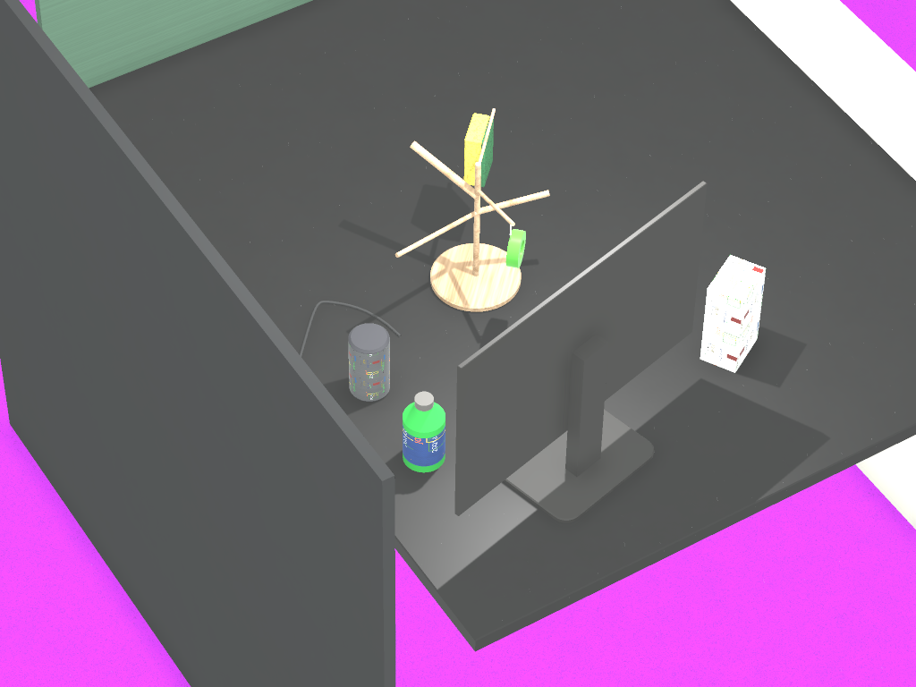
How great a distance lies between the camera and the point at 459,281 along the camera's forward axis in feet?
16.616

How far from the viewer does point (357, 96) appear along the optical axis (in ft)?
17.685

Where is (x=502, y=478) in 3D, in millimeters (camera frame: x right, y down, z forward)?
(68, 206, 4651)

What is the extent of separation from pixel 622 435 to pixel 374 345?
1.376 ft

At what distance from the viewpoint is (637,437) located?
484.0 centimetres

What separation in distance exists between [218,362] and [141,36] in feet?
3.288

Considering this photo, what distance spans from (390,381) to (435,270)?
24.8 centimetres

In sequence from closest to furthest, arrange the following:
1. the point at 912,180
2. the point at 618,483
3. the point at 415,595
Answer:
1. the point at 618,483
2. the point at 912,180
3. the point at 415,595

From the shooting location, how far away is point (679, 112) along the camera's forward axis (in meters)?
5.372

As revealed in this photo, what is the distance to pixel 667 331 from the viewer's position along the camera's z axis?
189.28 inches

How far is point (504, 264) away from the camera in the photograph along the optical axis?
509.3 centimetres

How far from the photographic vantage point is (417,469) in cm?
479.5

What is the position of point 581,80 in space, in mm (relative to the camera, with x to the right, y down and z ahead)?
(221, -470, 5426)

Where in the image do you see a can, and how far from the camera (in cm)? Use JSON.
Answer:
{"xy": [368, 362], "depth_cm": 482.6}

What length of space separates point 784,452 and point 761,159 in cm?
67.1

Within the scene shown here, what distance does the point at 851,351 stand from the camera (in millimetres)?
4986

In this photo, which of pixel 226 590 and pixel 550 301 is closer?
pixel 550 301
